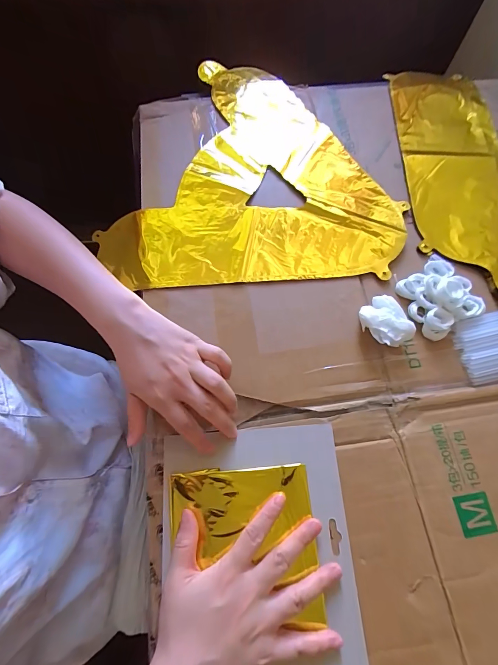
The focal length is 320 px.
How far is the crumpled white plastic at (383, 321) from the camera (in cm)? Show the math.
Opposite edges: (372, 297), (407, 342)
True span ~ 6.1 cm
Span in pixels = sqrt((407 - 372)**2 + (342 - 297)**2) = 57 px
Distance from the camera = focal length * true span / span in pixels = 320 * 6.1 / 57 = 34.2 cm
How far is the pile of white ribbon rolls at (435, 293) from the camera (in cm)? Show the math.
Opposite edges: (432, 255), (474, 317)
True span ~ 8.2 cm
Span in pixels = sqrt((474 - 432)**2 + (317 - 255)**2) = 75 px
Distance from the camera = focal length * true span / span in pixels = 320 * 8.2 / 75 = 35.0 cm
